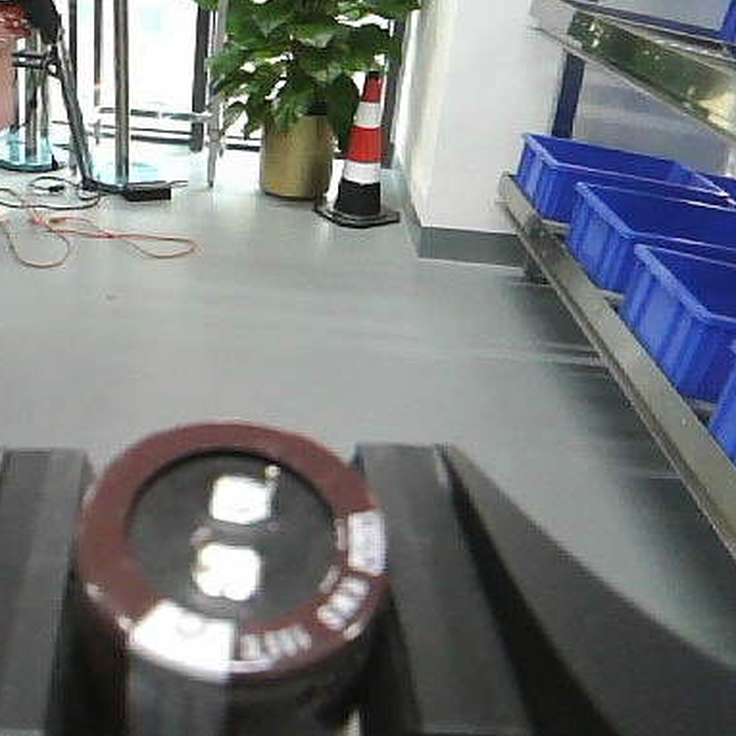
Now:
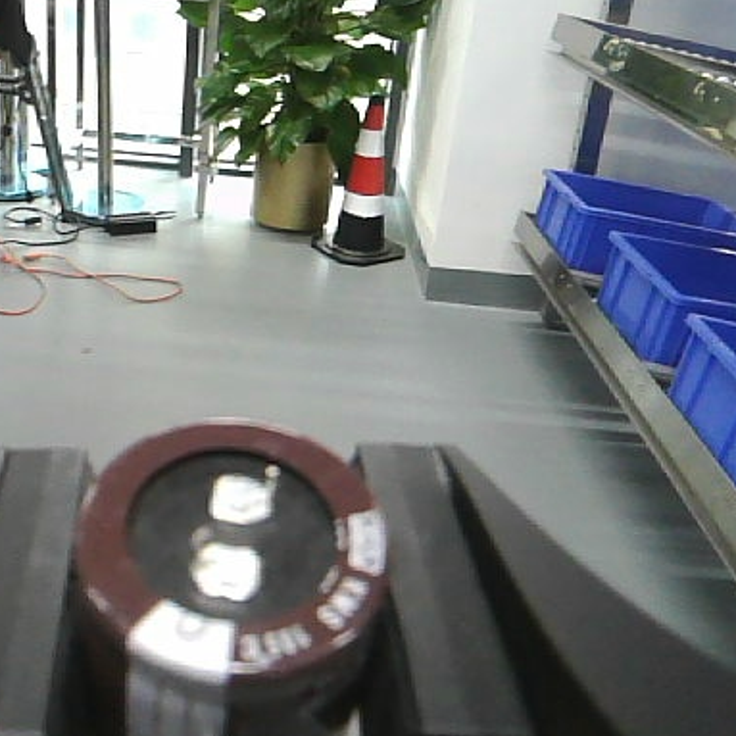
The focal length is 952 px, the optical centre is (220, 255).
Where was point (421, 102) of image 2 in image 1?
[415, 78]
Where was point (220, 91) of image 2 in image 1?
[228, 67]
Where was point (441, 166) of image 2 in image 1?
[431, 133]
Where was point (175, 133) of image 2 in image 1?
[187, 109]
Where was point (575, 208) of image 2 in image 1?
[548, 165]
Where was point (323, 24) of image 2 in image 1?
[324, 5]
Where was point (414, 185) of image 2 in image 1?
[408, 153]
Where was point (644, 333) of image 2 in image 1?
[603, 267]
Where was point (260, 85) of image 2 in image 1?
[266, 64]
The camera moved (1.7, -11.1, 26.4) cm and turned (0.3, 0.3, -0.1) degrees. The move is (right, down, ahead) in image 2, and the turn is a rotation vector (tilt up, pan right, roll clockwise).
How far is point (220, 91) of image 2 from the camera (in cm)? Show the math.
In image 1: (228, 67)
Lens distortion: small
With the camera's turn undone = (228, 67) rotated by (-0.3, -0.3, 0.1) degrees = (223, 72)
Shift in y = 72 - 91 = -19 px
Pixels from centre = 72 - 255 = -183 px
Depth = (focal length * move down - pixels from centre * move ahead) / shift = (952 * (-11.1) - (-183) * 26.4) / (-19) = (-10567.2 - (-4831.2)) / (-19) = -5736 / (-19) = 301.9 cm
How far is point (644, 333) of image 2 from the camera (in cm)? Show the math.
In image 1: (603, 267)
Lens distortion: small
With the camera's turn undone = (603, 267) rotated by (-0.3, -0.3, 0.1) degrees = (597, 273)
Shift in y = 273 - 333 = -60 px
Pixels from centre = 273 - 255 = 18 px
Depth = (focal length * move down - pixels from centre * move ahead) / shift = (952 * (-11.1) - 18 * 26.4) / (-60) = (-10567.2 - 475.2) / (-60) = -11042.4 / (-60) = 184.0 cm
